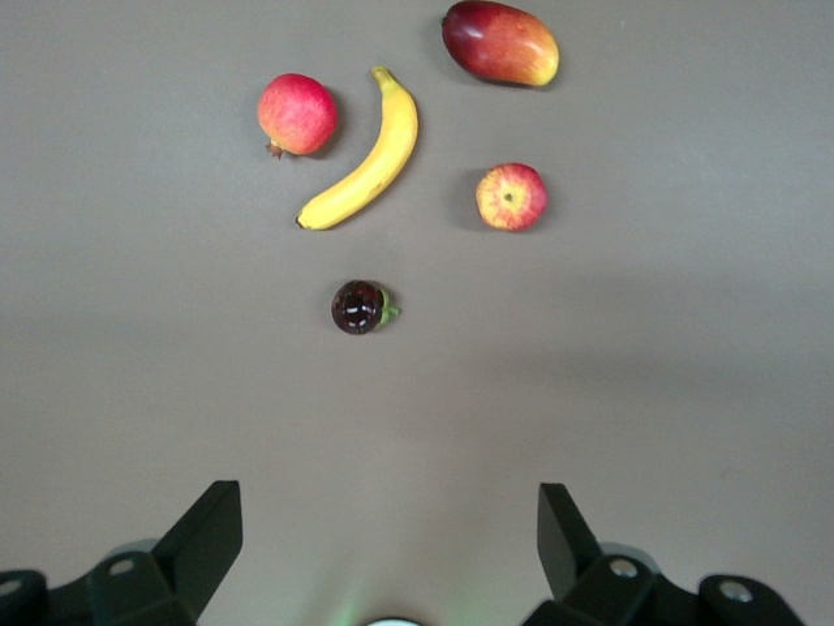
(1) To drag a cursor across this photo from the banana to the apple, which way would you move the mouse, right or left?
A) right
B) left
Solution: A) right
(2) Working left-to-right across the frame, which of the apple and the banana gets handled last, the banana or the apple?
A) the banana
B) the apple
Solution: B) the apple
